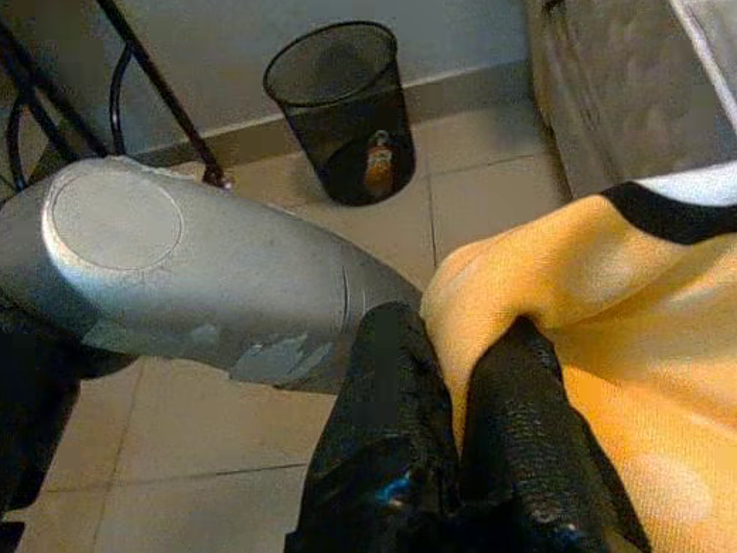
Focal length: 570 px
- What is the depth value of the yellow cloth at (681, 375)? Answer in centimeters.
- Approximately 9.5cm
- How far from the camera would you say the spot at (717, 243) is? Answer in centimeters.
- Approximately 8.7cm
- Now find how far the spot at (330, 260) is from the yellow cloth at (681, 375). Answer in centimeters.
- Approximately 22.9cm
- What's the camera depth reading for the spot at (207, 207)? Answer in centimeters.
- Approximately 27.0cm
- Looking at this photo, would you say the spot at (330, 260) is nearer to the camera than the spot at (65, 313)? Answer yes or no.
- No
- Range to the spot at (402, 144)? Answer in centimeters.
- Approximately 102.0cm
- Determine whether the spot at (273, 265) or the spot at (597, 142) is closer to the camera.
- The spot at (273, 265)
